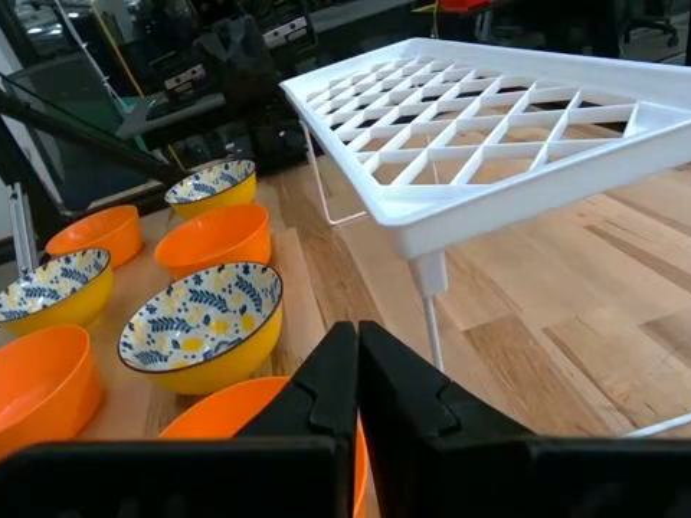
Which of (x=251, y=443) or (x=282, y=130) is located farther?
(x=282, y=130)

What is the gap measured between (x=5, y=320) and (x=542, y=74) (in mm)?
479

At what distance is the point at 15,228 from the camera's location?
0.64 metres

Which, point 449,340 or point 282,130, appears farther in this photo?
point 282,130

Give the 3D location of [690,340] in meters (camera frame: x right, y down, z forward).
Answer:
(0.189, 0.045, 0.265)

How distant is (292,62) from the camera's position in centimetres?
54.2

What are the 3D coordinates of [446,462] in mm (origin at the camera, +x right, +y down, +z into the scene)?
(11, 22, 52)

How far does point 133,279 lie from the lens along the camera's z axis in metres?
0.53

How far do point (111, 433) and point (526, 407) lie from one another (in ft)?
0.90

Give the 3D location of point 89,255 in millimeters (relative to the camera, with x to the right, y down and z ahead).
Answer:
(-280, -4, 492)

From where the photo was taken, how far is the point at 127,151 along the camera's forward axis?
0.68 metres

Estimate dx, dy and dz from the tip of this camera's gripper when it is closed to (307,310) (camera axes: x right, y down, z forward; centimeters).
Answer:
(-3.5, 2.2, 26.6)

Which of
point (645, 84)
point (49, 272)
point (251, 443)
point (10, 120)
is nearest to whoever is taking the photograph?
point (251, 443)

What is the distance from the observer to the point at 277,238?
51.2 cm

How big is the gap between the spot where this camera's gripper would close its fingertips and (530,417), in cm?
17.8

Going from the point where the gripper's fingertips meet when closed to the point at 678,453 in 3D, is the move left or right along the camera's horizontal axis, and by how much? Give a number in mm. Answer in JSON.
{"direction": "right", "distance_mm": 21}

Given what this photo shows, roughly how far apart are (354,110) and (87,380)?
0.27 m

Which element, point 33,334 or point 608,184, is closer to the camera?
point 608,184

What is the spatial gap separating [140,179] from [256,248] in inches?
19.27

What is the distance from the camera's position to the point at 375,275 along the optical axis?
0.39 metres

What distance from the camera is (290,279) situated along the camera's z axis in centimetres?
42.5

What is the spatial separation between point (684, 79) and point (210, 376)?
0.900ft

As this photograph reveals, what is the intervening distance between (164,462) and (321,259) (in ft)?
1.34

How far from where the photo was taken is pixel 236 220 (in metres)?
0.51

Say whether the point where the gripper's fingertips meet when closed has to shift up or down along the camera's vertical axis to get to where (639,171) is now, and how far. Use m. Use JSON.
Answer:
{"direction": "up", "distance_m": 0.047}

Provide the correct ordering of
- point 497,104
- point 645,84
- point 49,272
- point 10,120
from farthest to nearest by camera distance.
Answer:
1. point 10,120
2. point 49,272
3. point 497,104
4. point 645,84

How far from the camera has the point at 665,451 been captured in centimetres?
3.6
